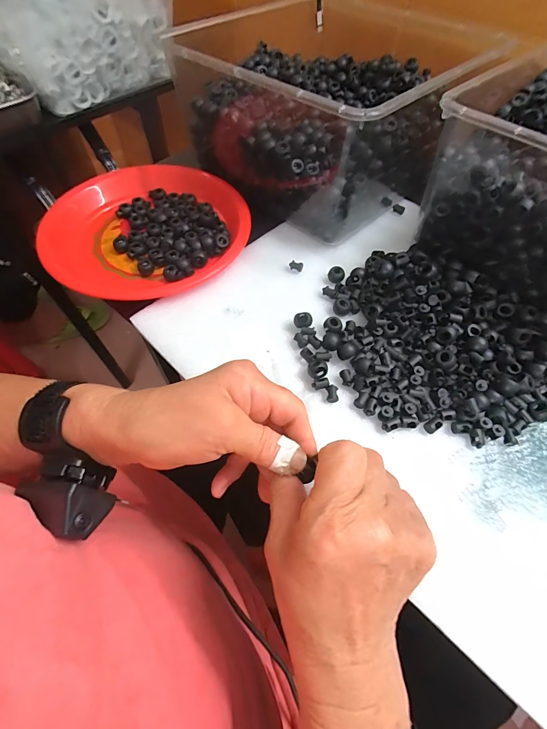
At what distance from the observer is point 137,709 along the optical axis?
0.545 ft

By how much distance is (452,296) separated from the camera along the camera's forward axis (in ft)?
1.056

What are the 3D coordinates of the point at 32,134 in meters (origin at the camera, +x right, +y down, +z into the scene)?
(-0.389, -0.371, 0.542)

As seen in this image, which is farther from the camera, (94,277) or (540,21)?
(540,21)

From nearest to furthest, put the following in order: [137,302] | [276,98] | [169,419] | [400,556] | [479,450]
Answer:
[400,556] < [169,419] < [479,450] < [137,302] < [276,98]

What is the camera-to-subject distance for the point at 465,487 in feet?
0.822

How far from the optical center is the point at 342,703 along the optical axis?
0.517 ft

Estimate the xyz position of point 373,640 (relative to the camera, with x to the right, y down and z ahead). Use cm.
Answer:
(4.9, 13.6, 16.5)

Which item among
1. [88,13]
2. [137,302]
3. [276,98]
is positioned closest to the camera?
[137,302]

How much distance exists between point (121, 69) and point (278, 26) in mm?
286

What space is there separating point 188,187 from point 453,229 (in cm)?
32.0

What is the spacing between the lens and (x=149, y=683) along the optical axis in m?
0.180

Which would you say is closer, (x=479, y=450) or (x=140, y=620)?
(x=140, y=620)

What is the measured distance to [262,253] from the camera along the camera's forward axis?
1.265 ft

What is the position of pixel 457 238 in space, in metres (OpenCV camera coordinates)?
(0.182, -0.125, 0.334)

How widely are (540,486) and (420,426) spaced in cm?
9.1

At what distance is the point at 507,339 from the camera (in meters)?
0.308

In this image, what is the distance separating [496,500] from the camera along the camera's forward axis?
0.245 m

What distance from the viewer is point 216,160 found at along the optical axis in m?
0.434

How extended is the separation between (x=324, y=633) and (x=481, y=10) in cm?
84.3

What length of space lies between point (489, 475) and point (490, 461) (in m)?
0.012

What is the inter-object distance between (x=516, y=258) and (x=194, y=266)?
31.7 centimetres

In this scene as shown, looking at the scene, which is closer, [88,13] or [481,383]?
[481,383]
